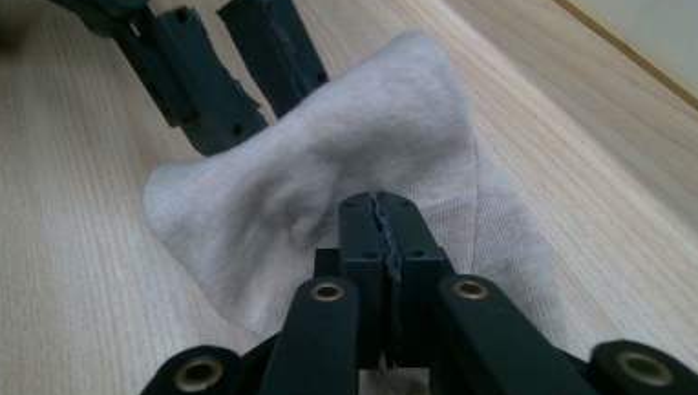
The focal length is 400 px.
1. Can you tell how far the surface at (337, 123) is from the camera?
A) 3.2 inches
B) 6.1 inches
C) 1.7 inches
A)
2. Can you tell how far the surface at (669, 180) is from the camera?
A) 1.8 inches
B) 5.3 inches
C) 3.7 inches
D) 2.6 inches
B)
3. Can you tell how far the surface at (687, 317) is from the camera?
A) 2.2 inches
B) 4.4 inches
B)
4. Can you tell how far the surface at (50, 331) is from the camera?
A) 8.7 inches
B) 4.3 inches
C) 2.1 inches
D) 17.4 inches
B)
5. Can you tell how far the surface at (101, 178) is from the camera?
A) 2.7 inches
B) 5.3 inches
B)
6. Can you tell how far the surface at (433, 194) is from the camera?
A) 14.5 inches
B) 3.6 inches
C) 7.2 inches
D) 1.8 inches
B)
